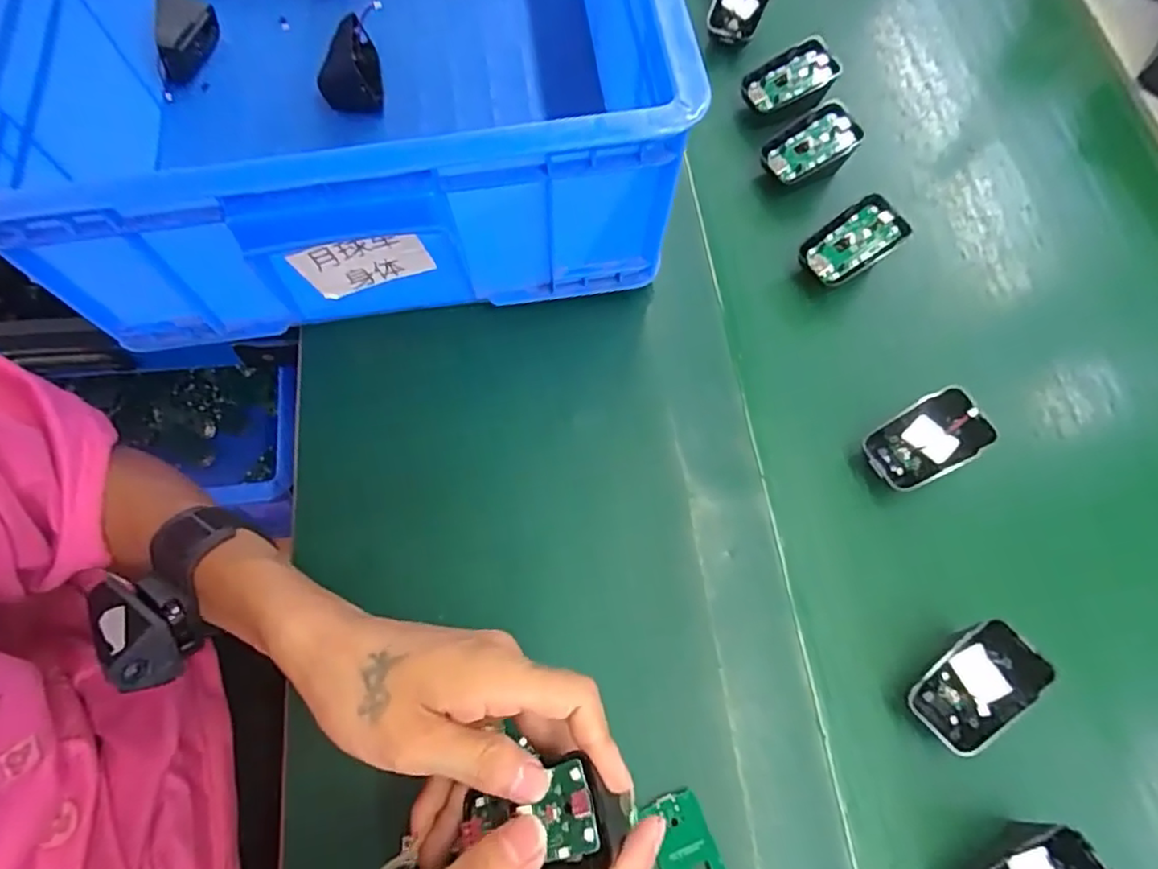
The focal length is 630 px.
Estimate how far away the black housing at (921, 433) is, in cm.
39.5
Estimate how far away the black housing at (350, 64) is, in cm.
48.9
